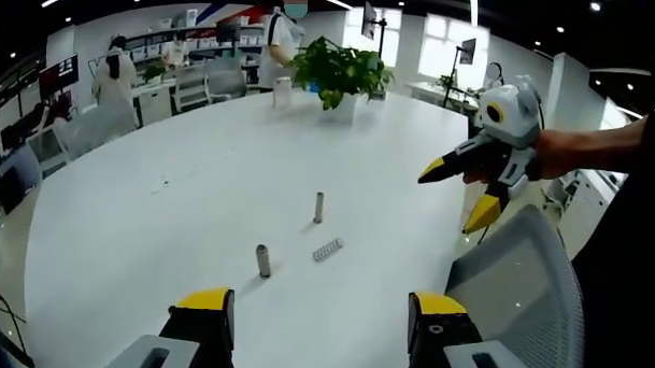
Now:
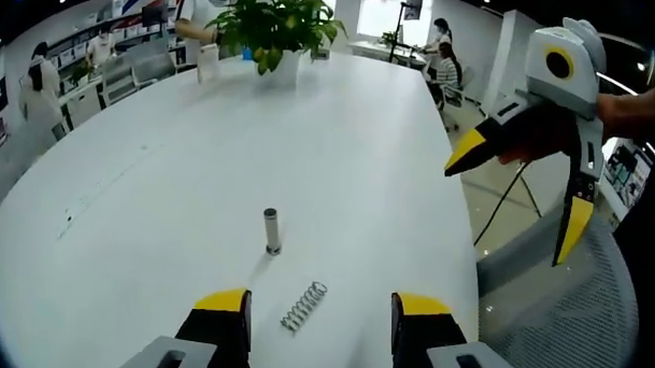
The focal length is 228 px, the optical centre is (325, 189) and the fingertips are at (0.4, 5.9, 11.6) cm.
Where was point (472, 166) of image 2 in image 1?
[438, 179]
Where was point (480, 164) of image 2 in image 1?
[443, 179]
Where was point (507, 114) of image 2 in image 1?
[465, 148]
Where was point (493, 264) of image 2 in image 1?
[463, 261]
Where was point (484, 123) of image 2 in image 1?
[449, 153]
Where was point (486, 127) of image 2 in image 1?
[448, 156]
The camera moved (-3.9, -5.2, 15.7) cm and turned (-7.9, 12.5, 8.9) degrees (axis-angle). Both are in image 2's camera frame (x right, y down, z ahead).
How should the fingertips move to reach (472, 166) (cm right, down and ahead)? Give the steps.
Match in image 1: (438, 179)
Lens distortion: too large to triangulate
Depth ≈ 16.4 cm
Right of the camera ≈ 12.5 cm
Down from the camera ≈ -2.0 cm
From the fingertips = (right, down, depth) − fingertips = (12.5, -2.0, 16.4) − (0.4, 5.9, 11.6) = (12.1, -7.9, 4.8) cm
Between the fingers? no
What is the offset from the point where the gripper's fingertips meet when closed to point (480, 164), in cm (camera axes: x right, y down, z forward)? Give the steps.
Match in image 1: (443, 179)
Lens distortion: too large to triangulate
Depth ≈ 16.4 cm
Right of the camera ≈ 13.4 cm
Down from the camera ≈ -2.2 cm
From the fingertips = (right, down, depth) − fingertips = (13.4, -2.2, 16.4) − (0.4, 5.9, 11.6) = (13.0, -8.1, 4.8) cm
Between the fingers? no
